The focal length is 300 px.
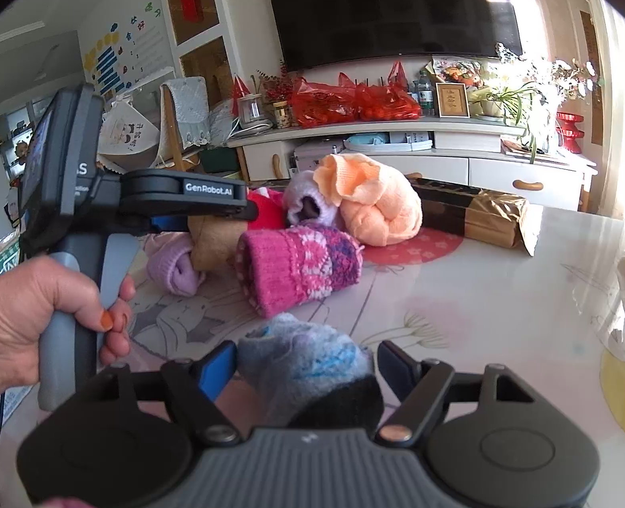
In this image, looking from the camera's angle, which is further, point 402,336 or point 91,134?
point 402,336

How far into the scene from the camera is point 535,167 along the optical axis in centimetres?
93.9

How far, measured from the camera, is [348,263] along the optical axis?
0.235 meters

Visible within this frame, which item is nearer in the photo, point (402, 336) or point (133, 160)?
point (402, 336)

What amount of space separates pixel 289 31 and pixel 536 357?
5.598 ft

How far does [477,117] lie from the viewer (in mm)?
1084

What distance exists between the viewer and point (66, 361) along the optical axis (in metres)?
0.125

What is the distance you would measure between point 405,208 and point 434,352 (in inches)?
5.59

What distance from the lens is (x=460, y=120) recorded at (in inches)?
41.73

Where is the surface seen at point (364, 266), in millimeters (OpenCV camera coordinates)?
(48, 12, 274)

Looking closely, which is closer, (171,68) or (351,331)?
(351,331)

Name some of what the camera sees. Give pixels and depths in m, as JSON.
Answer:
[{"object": "pale printed table", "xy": [490, 299], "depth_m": 0.204}, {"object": "lilac sock roll", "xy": [307, 195], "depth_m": 0.264}, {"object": "pink patterned sock roll", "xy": [299, 267], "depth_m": 0.222}, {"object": "gold-and-black wrapped box", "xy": [474, 213], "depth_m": 0.268}, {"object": "orange sock roll", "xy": [374, 199], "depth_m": 0.259}, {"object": "blue-and-grey rolled sock", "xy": [311, 375], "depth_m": 0.099}]

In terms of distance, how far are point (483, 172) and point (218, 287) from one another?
1179mm

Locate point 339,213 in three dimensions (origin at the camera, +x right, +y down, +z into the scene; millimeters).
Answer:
(26, -39, 280)

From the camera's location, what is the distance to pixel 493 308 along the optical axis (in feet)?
0.642

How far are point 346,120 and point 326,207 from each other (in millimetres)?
1143

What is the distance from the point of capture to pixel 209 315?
0.828 ft

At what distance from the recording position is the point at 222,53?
5.001 feet
